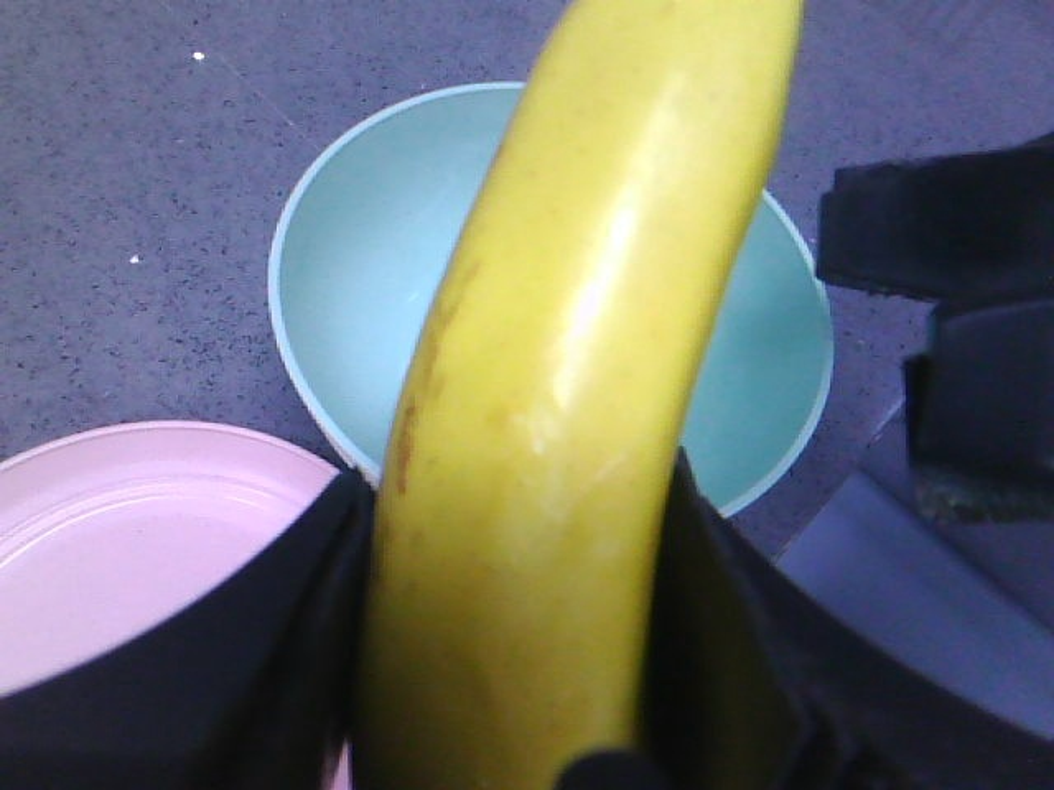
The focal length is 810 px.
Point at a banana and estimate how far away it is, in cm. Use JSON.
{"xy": [547, 390], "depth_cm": 9.7}
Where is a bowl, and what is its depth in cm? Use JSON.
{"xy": [371, 221], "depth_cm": 33.0}
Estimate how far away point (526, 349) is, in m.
0.098
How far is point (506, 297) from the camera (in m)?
0.101
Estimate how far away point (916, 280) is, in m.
0.186
